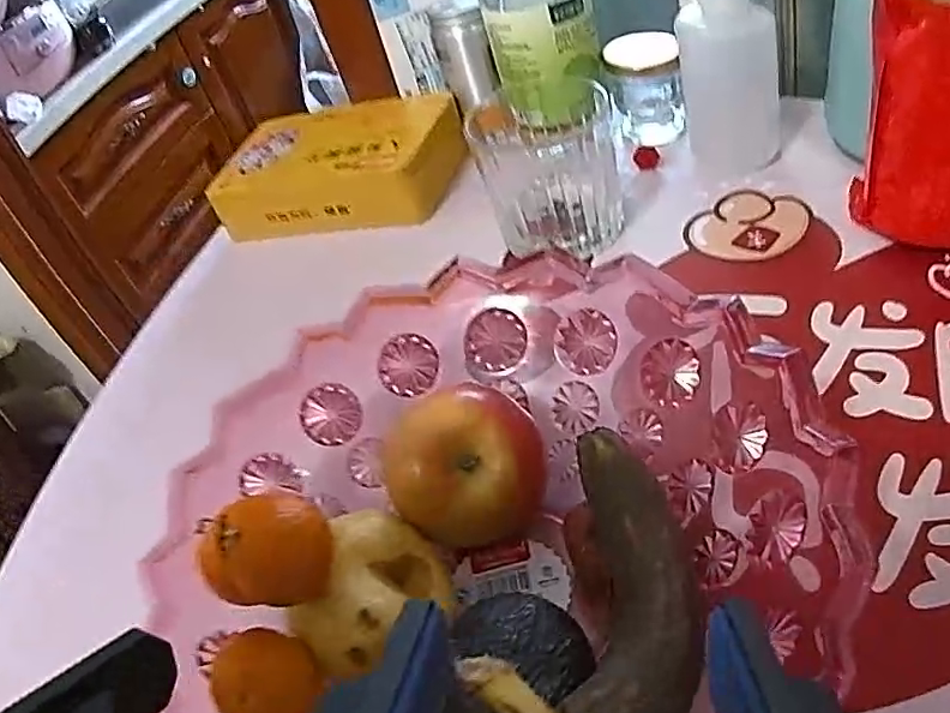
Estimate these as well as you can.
### Does the apple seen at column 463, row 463 measure under 1.3 inches across?
No.

### Toward the apple seen at column 463, row 463, how far does the large orange seen at column 270, row 545 need to go in each camera direction: left/right, up/down, forward/back?
2.2 inches to the right, 1.0 inches up and 2.2 inches forward.

